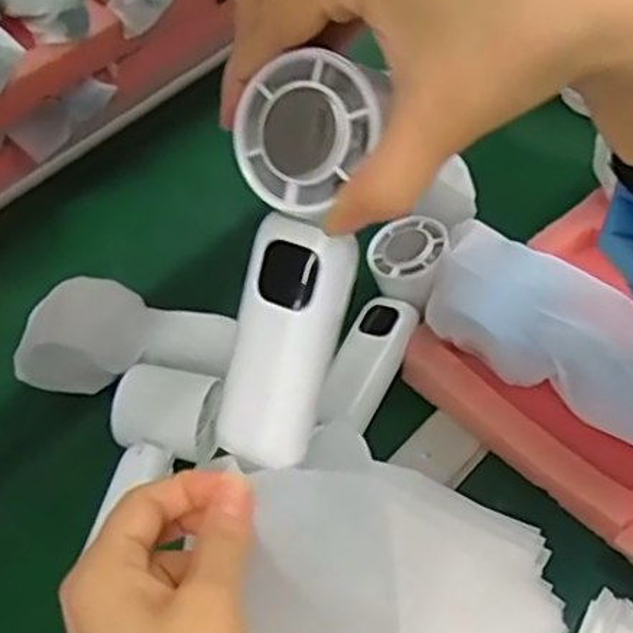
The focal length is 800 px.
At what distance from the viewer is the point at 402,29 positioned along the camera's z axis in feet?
0.82

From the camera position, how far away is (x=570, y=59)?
24.9 centimetres

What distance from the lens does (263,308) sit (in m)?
0.31

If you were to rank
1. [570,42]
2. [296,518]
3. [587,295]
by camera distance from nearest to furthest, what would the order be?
[570,42]
[296,518]
[587,295]

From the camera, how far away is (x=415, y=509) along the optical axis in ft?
1.48

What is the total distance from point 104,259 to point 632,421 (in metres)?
0.45

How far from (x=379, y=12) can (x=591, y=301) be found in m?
0.27

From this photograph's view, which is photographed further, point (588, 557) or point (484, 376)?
point (484, 376)

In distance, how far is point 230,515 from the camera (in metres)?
0.30

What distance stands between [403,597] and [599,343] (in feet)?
0.58

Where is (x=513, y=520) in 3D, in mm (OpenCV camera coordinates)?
(111, 116, 444)

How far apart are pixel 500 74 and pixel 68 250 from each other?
0.51 meters

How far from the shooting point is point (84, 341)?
50.1 cm

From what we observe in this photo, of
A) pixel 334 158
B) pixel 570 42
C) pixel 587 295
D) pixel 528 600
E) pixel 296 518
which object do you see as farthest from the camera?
pixel 587 295

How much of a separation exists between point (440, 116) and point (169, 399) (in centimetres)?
29.1

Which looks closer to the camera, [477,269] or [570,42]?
[570,42]

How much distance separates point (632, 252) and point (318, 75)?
0.508 ft

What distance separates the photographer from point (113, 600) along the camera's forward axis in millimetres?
259

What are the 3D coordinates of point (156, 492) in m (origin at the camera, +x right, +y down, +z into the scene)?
(-0.062, 0.068, 0.303)

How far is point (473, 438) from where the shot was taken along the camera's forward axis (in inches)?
19.06

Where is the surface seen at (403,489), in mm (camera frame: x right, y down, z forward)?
(51, 101, 460)

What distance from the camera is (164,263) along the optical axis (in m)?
0.71

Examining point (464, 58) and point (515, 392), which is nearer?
point (464, 58)
